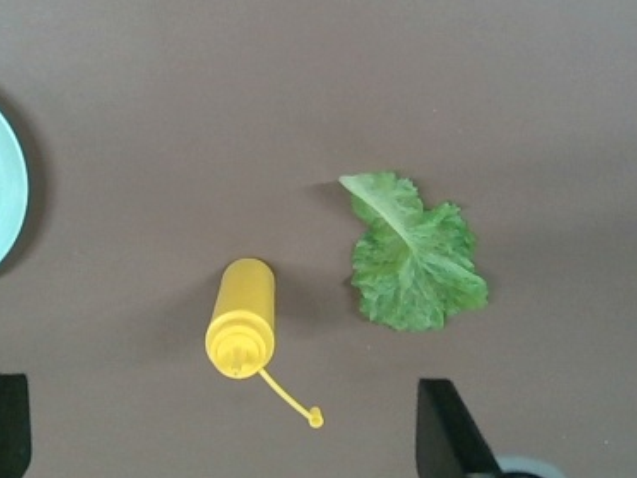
When the wrist drifts left in the image from above the green lettuce leaf, is it going away from or toward the yellow squeeze bottle at pixel <240, 317>? -> toward
In the camera view, does sliding the yellow squeeze bottle at pixel <240, 317> toward the green lettuce leaf mean moving it right or left? -> right
